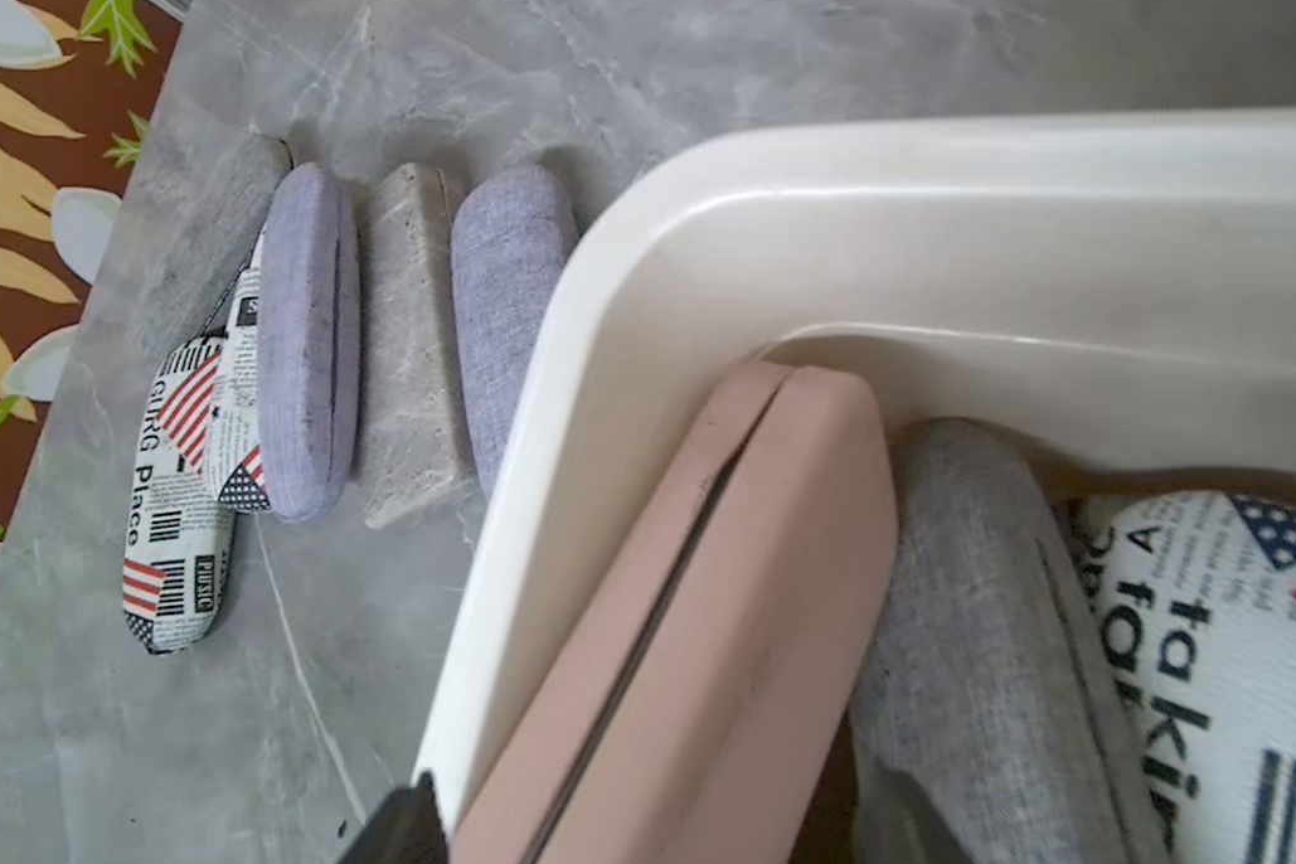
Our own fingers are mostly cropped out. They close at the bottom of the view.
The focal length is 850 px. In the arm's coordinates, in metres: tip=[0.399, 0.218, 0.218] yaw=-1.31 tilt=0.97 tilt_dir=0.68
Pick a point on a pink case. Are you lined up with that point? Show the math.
Pink case: at (660, 712)
Going straight down, the gripper lands at: (968, 768)
Gap right in the image ≈ -0.021 m
Gap up in the image ≈ 0.013 m
Image right, in the arm's axes = (cos(yaw), sin(yaw)) = (cos(-1.31), sin(-1.31)) = (0.258, -0.966)
Image up, in the arm's axes = (-sin(yaw), cos(yaw)) = (0.966, 0.258)
Move = gap right × image right + gap up × image up = -0.021 × (0.258, -0.966) + 0.013 × (0.966, 0.258) = (0.007, 0.024) m
New position = tip + move = (0.399, 0.218) + (0.007, 0.024) = (0.406, 0.242) m
Distance to move = √(0.007² + 0.024²) = 0.025 m
Lined up (within 0.02 m)? 0.025 ≥ 0.02, so no
